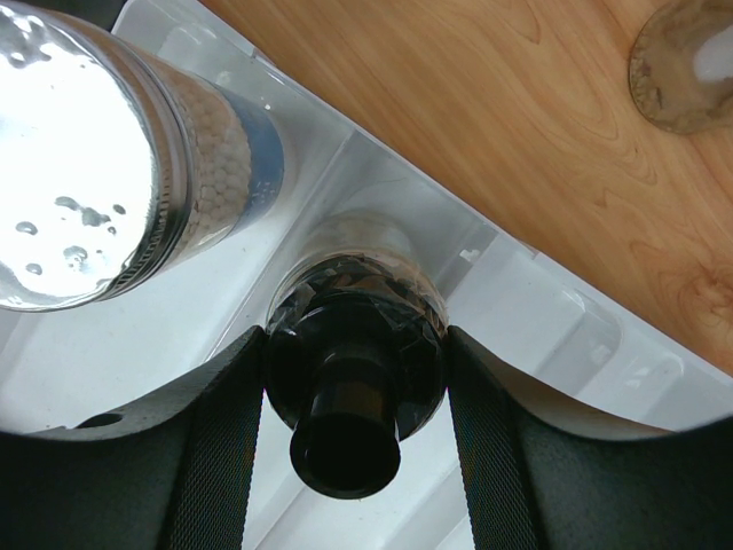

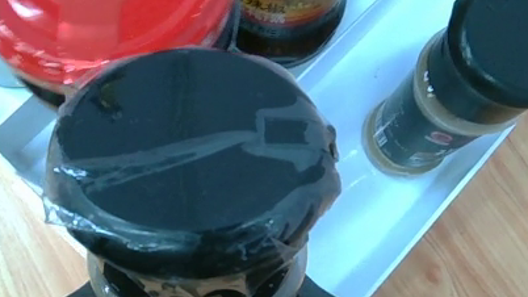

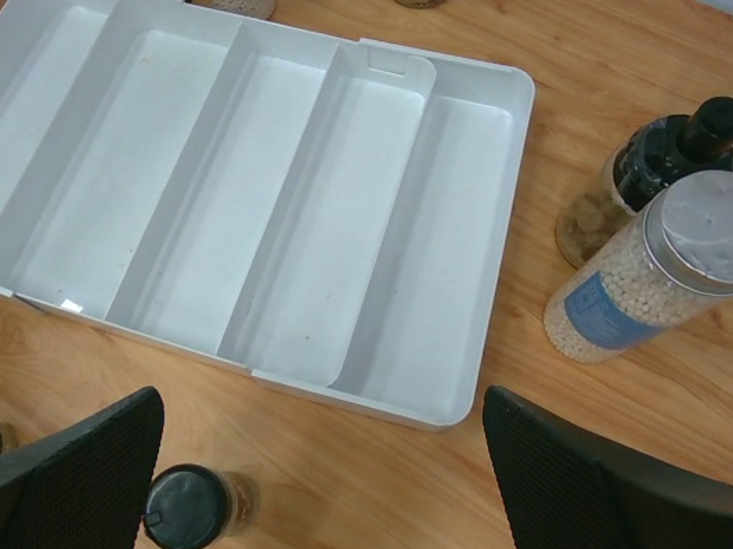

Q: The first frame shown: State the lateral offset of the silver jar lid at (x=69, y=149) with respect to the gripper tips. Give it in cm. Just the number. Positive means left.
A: 5.1
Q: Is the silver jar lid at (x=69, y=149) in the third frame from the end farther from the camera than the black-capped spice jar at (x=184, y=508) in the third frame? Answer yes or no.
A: No.
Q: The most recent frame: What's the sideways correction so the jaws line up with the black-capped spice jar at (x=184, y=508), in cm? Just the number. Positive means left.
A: 6.6
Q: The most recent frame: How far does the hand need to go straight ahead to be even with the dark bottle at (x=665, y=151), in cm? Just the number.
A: 17.8
